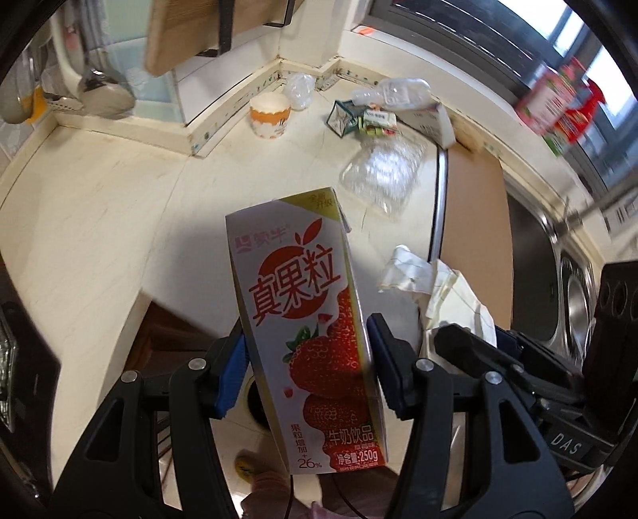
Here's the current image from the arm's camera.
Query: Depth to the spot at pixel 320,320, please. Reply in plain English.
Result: Measured from the camera, the spot at pixel 320,320 is 9.6 centimetres away.
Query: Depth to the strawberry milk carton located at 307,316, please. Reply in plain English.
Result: Measured from the camera, the strawberry milk carton located at 307,316 is 9.7 centimetres away.
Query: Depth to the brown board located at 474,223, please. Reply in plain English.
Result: Measured from the camera, the brown board located at 474,223 is 33.2 centimetres away.
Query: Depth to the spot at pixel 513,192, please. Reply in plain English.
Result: Measured from the camera, the spot at pixel 513,192 is 44.9 centimetres away.
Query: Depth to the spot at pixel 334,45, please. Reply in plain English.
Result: Measured from the camera, the spot at pixel 334,45 is 37.9 centimetres away.
